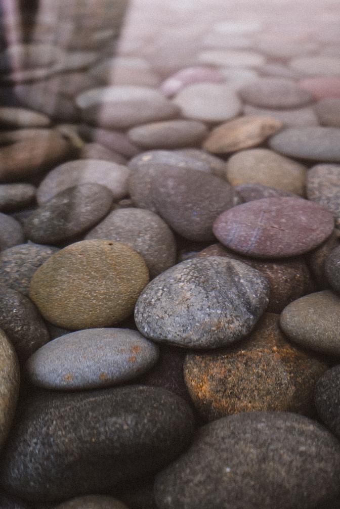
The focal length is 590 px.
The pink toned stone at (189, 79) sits 56cm from the camera.
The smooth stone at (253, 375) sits 28cm from the camera.
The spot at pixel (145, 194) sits 39cm from the camera.
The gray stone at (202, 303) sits 29cm from the camera.
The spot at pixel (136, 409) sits 26cm from the camera.
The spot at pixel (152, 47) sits 67cm from the camera.
